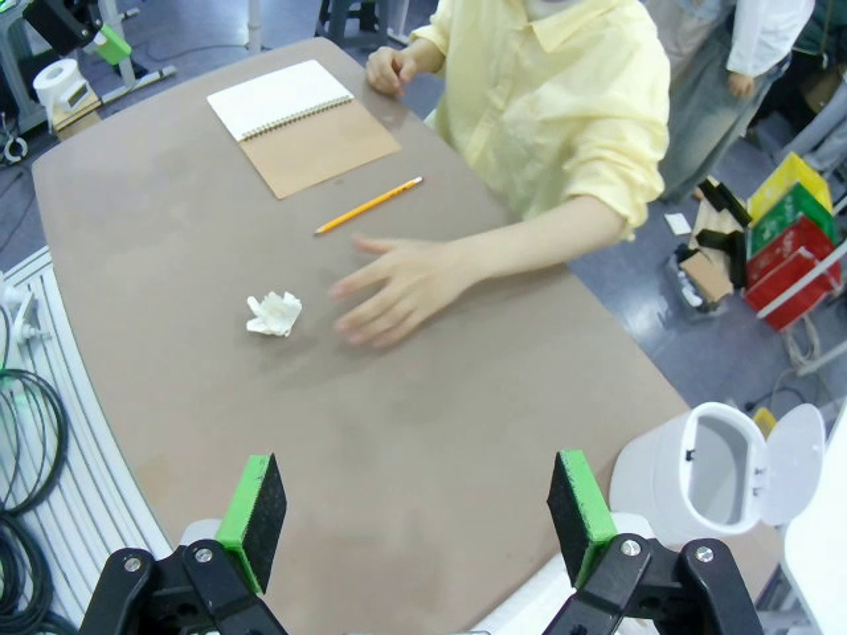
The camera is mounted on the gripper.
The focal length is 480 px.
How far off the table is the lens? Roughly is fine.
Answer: 49 centimeters
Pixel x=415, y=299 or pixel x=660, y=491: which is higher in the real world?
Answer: pixel x=660, y=491
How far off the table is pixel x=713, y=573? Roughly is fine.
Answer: 41 centimeters
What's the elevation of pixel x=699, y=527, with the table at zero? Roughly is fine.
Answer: 12 centimeters
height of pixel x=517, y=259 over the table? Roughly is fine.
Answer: 7 centimeters
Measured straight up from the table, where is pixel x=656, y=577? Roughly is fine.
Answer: 40 centimeters
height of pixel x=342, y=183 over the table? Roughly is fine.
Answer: 0 centimeters
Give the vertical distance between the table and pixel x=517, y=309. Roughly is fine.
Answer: 0 centimeters
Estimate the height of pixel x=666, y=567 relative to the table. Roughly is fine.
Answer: 40 centimeters
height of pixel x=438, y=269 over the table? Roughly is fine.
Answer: 8 centimeters
